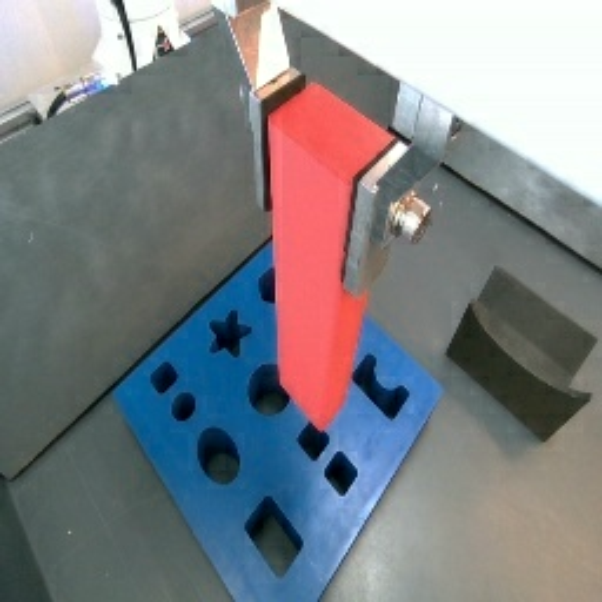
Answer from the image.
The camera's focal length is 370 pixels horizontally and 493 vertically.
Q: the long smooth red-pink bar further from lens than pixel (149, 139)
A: no
